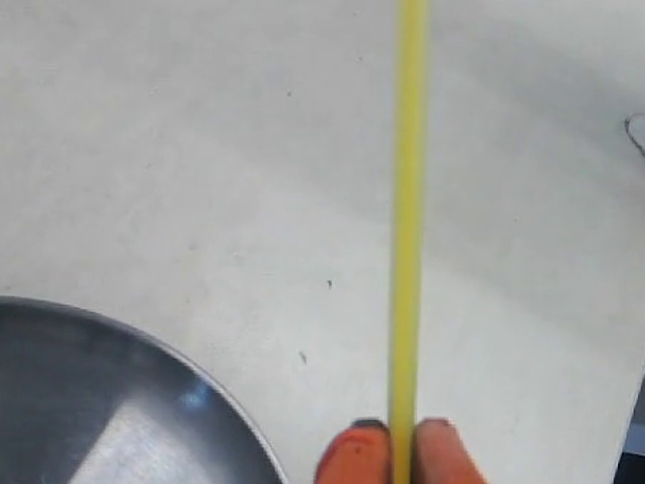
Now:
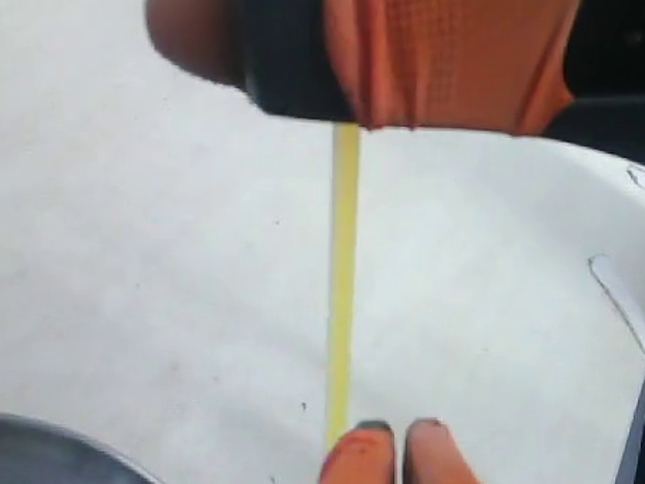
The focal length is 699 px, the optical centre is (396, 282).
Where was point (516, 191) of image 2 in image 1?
[545, 49]
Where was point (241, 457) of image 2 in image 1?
[270, 336]
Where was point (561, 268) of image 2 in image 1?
[595, 131]
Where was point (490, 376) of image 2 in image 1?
[522, 247]
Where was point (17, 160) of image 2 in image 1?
[8, 35]
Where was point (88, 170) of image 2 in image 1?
[84, 42]
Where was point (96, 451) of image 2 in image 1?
[122, 334]
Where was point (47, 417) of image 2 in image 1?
[69, 302]
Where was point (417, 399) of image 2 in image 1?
[447, 273]
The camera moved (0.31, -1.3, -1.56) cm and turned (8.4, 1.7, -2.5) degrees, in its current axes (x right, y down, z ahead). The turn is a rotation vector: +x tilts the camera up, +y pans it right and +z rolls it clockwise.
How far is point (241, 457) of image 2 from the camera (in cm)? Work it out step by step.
Match in image 1: (270, 336)
Lens distortion: small
Without the rotation = (270, 336) rotated by (-8.4, -1.7, 2.5) degrees = (241, 435)
Parallax in y = 435 - 457 = -22 px
Pixels from centre = 435 - 282 = 153 px
Depth = (focal length * move down - pixels from centre * move ahead) / parallax = (699 * (-1.3) - 153 * (-1.56)) / (-22) = (-908.7 - (-238.68)) / (-22) = -670.02 / (-22) = 30.5 cm
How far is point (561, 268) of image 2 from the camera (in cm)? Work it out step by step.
Match in image 1: (595, 131)
Lens distortion: small
Without the rotation = (595, 131) rotated by (-8.4, -1.7, 2.5) degrees = (573, 245)
Parallax in y = 245 - 268 = -23 px
Pixels from centre = 245 - 282 = -37 px
Depth = (focal length * move down - pixels from centre * move ahead) / parallax = (699 * (-1.3) - (-37) * (-1.56)) / (-23) = (-908.7 - 57.72) / (-23) = -966.42 / (-23) = 42.0 cm
